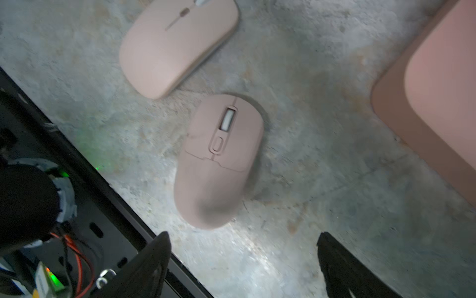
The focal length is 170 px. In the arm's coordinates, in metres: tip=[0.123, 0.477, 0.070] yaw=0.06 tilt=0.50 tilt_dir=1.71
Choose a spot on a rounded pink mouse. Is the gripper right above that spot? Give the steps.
Rounded pink mouse: pixel (219, 160)
Going straight down, the gripper lands at: (243, 208)
Error right in the picture ~ -0.017 m
Error up in the picture ~ 0.043 m
Picture right, in the arm's axes = (cos(yaw), sin(yaw)) = (cos(0.06), sin(0.06)) = (0.998, 0.060)
Picture up, in the arm's axes = (-sin(yaw), cos(yaw)) = (-0.060, 0.998)
Move = error right * picture right + error up * picture up = -0.017 * (0.998, 0.060) + 0.043 * (-0.060, 0.998) = (-0.020, 0.042) m
New position = tip + move = (0.123, 0.477) + (-0.020, 0.042) = (0.103, 0.519) m
Distance to move = sqrt((-0.020)**2 + 0.042**2) = 0.047 m
Lined up (within 0.02 m)? 0.047 >= 0.02, so no
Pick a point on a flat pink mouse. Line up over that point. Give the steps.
Flat pink mouse: pixel (178, 43)
Going straight down, the gripper lands at: (243, 208)
Error right in the picture ~ -0.053 m
Error up in the picture ~ 0.129 m
Picture right, in the arm's axes = (cos(yaw), sin(yaw)) = (cos(0.06), sin(0.06)) = (0.998, 0.060)
Picture up, in the arm's axes = (-sin(yaw), cos(yaw)) = (-0.060, 0.998)
Move = error right * picture right + error up * picture up = -0.053 * (0.998, 0.060) + 0.129 * (-0.060, 0.998) = (-0.061, 0.126) m
New position = tip + move = (0.123, 0.477) + (-0.061, 0.126) = (0.062, 0.603) m
Distance to move = sqrt((-0.061)**2 + 0.126**2) = 0.140 m
Lined up already (within 0.02 m)? 0.140 >= 0.02, so no
